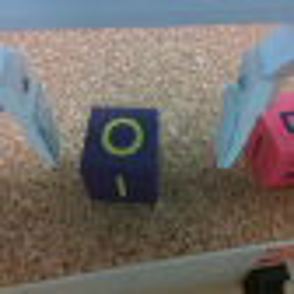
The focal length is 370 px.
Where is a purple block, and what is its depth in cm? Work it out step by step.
Location: (120, 155)
Edges: (82, 155), (155, 155)
Size in pixels = 155 − 82 = 73 px
Real size ≈ 3.2 cm
Depth = focal length × real size / size in pixels = 370 × 3.2 / 73 = 16.2 cm
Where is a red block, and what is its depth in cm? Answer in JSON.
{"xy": [271, 148], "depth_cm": 17.2}
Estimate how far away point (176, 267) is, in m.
0.186
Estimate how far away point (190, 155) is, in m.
0.205
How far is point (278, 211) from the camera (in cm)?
18.5
